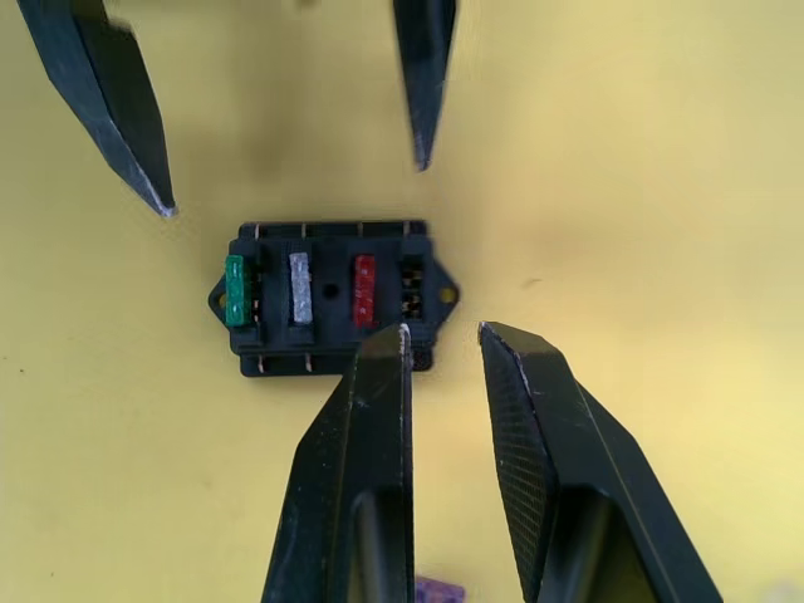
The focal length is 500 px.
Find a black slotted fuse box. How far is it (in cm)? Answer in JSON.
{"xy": [305, 289], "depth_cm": 14.6}
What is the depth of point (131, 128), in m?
0.121
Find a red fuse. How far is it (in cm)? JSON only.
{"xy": [364, 263], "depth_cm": 14.8}
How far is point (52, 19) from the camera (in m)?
0.107
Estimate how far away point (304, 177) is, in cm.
17.4
